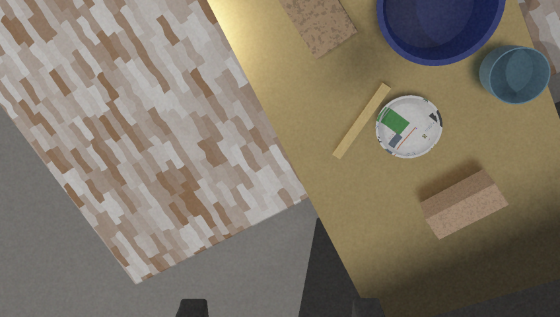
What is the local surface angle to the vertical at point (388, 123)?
89 deg
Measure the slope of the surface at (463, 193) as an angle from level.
90 deg
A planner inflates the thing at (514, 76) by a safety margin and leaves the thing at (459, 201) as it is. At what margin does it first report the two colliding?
7.3 centimeters
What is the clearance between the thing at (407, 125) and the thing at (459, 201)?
4.9 centimeters
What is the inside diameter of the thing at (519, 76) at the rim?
4.7 centimeters
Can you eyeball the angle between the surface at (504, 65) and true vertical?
90 deg
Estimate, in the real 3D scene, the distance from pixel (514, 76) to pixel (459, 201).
12.6 centimeters
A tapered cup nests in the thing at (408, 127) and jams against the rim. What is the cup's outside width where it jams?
5.8 centimeters
